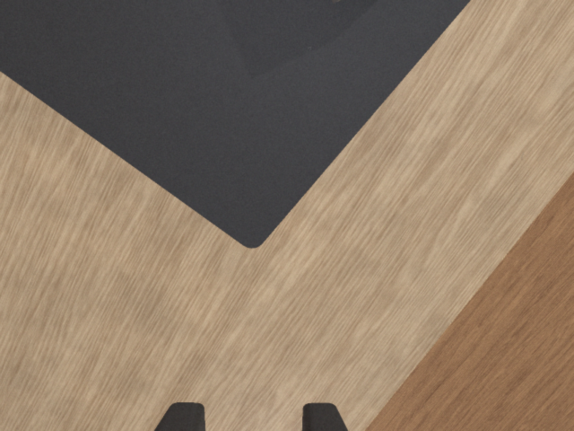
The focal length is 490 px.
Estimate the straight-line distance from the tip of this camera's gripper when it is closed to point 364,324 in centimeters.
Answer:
29.2

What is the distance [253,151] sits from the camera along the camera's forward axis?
34.6cm

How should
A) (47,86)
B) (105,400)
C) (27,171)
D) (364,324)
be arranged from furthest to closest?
1. (105,400)
2. (364,324)
3. (27,171)
4. (47,86)

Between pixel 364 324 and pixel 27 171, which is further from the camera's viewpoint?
pixel 364 324

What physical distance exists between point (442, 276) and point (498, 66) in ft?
0.52

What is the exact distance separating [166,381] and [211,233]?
14.4 centimetres

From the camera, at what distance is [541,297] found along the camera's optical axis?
1191 millimetres

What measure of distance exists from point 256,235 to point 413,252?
12.0 centimetres

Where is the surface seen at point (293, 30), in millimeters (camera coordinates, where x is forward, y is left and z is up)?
(318, -4, 120)

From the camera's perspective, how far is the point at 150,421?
17.03 inches

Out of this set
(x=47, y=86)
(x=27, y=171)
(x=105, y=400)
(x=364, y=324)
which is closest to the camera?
(x=47, y=86)

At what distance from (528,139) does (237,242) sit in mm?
221

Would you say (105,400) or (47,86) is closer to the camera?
(47,86)

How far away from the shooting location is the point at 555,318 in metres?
1.21

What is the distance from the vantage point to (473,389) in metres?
1.29

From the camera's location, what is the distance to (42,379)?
41.7cm

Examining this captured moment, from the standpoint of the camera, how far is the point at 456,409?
1.31 meters

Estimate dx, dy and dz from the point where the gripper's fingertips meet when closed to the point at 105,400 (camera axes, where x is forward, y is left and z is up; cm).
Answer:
(31.0, 15.0, -11.2)

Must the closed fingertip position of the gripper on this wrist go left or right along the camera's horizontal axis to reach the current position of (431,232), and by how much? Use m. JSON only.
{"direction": "right", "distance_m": 0.116}

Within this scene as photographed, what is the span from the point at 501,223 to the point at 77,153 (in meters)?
0.31

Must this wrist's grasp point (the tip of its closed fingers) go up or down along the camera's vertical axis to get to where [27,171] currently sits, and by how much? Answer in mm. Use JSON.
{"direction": "up", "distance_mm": 80}

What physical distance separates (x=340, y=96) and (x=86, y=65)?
6.74 inches

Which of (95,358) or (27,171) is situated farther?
(95,358)

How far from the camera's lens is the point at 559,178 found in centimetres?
35.1

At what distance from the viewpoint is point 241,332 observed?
0.40m

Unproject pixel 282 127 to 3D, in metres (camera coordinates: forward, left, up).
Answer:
(0.340, 0.003, 0.061)

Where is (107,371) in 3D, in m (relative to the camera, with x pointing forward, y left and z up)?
(0.414, 0.152, -0.132)
